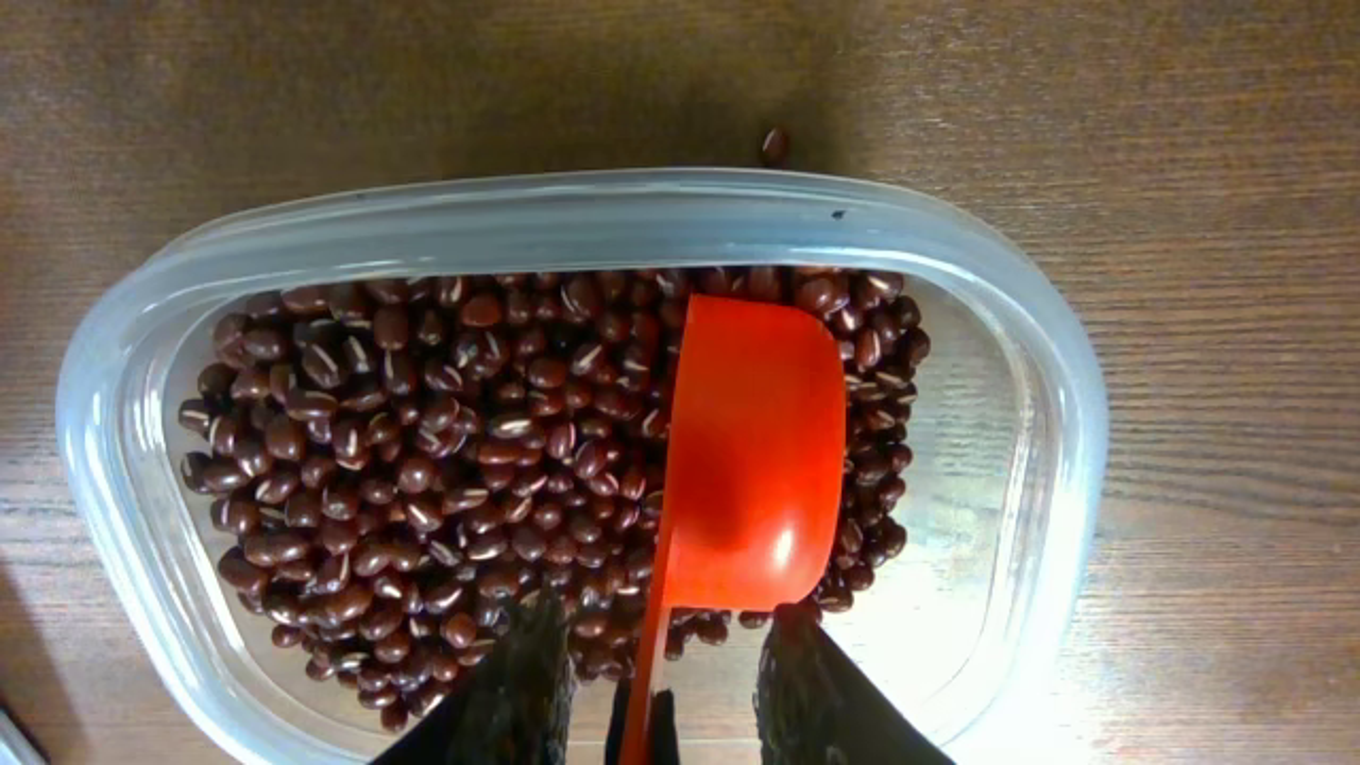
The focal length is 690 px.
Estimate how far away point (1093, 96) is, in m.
0.151
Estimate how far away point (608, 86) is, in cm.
15.2
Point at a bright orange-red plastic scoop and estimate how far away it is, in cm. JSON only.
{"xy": [757, 406], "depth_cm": 11.4}
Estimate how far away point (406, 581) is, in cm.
13.1
